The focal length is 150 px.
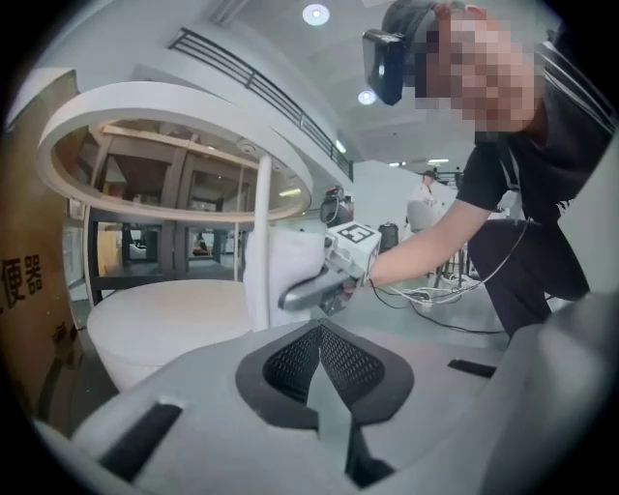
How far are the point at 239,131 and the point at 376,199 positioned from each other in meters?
5.588

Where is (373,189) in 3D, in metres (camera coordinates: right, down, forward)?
(2.229, -2.135, 4.963)

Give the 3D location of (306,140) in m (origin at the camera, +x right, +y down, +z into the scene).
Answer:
(-0.170, -2.474, 2.922)

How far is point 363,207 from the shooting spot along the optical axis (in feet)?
16.975

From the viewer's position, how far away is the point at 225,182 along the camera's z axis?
677 mm

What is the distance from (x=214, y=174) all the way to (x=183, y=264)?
0.438m

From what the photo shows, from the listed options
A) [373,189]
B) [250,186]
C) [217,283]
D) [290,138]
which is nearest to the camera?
[217,283]

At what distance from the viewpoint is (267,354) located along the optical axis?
0.061 m

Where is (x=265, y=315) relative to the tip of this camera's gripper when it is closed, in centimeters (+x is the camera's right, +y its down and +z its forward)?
(-5.3, 1.1, 1.6)

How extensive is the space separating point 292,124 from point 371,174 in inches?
145.22

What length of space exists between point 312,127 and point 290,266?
15.469 ft

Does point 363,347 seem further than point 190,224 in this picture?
No

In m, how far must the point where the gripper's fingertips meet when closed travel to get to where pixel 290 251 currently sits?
0.070

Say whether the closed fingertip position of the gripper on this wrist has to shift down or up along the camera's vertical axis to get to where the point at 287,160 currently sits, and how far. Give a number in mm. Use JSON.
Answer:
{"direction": "up", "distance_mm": 147}

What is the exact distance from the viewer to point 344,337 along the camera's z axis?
0.251 ft

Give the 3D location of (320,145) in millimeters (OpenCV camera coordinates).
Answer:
(212, -3048, 3822)

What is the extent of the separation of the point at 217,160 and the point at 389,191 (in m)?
5.359

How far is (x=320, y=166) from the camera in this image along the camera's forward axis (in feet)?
11.707

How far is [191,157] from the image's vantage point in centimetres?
46.7

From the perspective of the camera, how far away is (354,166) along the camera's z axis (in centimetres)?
548.8

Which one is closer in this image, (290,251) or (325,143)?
(290,251)

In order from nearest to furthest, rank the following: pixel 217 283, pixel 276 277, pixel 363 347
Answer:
pixel 363 347 → pixel 276 277 → pixel 217 283

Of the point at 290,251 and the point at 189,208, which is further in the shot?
the point at 189,208

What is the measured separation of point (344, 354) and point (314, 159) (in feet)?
12.852

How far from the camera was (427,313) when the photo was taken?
603 millimetres

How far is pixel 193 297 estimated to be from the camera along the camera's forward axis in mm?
303

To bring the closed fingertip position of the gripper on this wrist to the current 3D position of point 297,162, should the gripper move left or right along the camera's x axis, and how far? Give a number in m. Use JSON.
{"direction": "left", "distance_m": 0.027}
